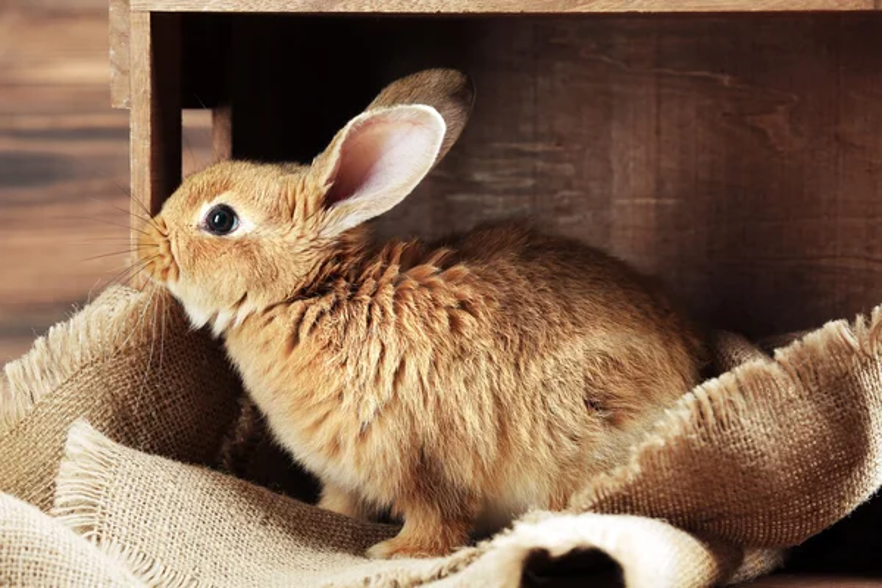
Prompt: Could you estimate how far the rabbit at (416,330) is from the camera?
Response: Roughly 101.8cm.

